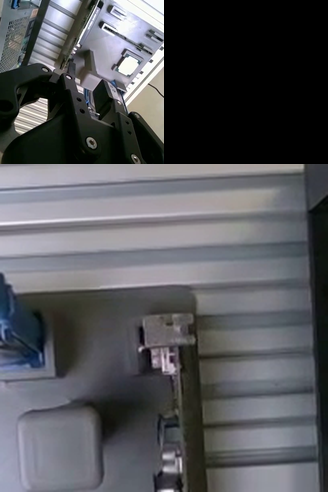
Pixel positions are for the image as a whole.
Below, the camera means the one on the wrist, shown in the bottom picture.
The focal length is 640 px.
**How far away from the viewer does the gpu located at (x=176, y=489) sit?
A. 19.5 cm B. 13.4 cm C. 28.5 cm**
C. 28.5 cm

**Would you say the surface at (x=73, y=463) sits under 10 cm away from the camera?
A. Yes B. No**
B. No

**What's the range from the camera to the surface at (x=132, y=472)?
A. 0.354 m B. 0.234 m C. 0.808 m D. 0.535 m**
A. 0.354 m

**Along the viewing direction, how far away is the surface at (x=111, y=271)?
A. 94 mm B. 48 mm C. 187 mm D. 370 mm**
D. 370 mm

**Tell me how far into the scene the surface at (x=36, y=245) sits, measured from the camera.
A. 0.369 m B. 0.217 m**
A. 0.369 m

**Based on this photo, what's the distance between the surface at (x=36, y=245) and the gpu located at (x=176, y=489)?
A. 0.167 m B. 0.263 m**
A. 0.167 m

